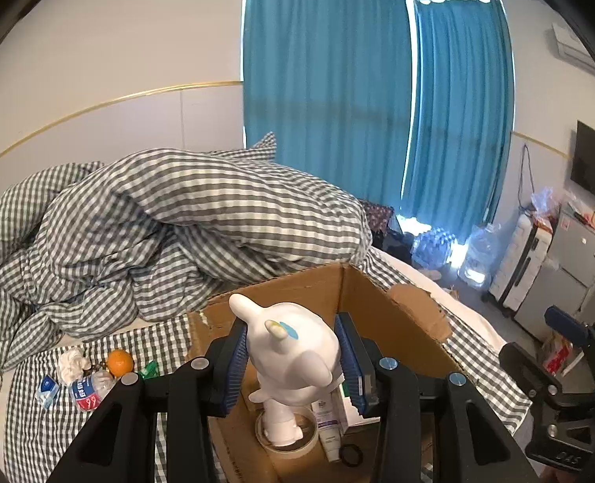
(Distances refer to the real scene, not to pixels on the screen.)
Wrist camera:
[request] Distance from the point at <197, 148> to the point at <479, 300>? Reply in plain English.
[reply] Around 2.005 m, point to point.
[request] How much is the distance from the point at <102, 195> to the point at <151, 99>? Reply in plain English.
[reply] About 0.952 m apart.
[request] Pick the farther one: the point at <479, 300> or the point at <99, 191>. Reply in plain English.
[reply] I think the point at <479, 300>.
[request] How far is the point at <197, 148> from where the picture was taken? Reply in plain English.
[reply] 1.140 m from the camera.
[request] ok so the point at <151, 99> and the point at <196, 171>, which one is further away from the camera in this shot
Reply in plain English.
[reply] The point at <151, 99> sits farther back.
[request] From this vantage point, how far off is the point at <102, 195>? Reply in plain English.
[reply] It's about 0.299 m away.
[request] The point at <435, 96> — depth? Reply in plain English.
[reply] Approximately 1.619 m.
